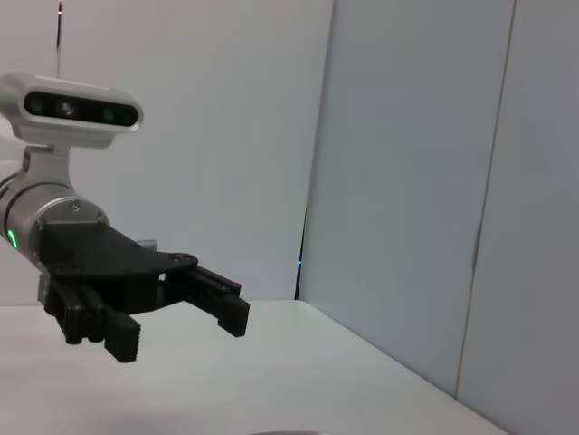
Distance of the surface at (111, 381) from the lens?
approximately 0.577 metres
What's the depth to the surface at (401, 111)?
approximately 0.742 metres
Can you measure the surface at (520, 232) to the surface at (111, 381)?
approximately 0.449 metres
